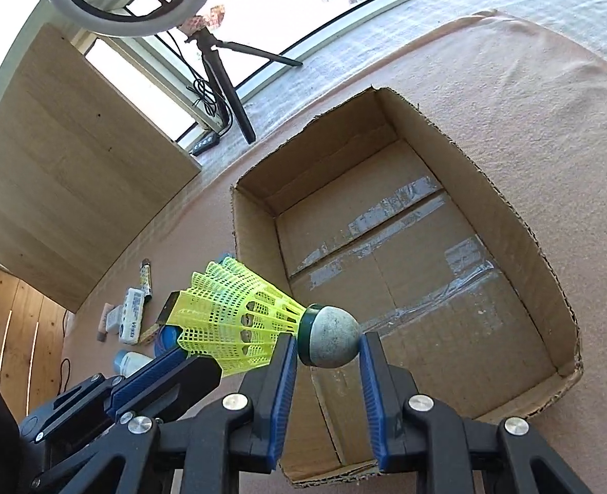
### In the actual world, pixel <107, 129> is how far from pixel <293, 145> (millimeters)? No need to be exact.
367 millimeters

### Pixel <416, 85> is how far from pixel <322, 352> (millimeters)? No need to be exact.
323 millimeters

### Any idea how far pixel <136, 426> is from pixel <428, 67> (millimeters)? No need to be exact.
412 millimeters

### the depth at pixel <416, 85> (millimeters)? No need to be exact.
315 millimeters

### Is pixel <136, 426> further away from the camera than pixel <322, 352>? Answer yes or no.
No

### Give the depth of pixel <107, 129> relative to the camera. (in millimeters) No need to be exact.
428 millimeters

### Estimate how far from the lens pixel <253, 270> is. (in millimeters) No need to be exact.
246 millimeters

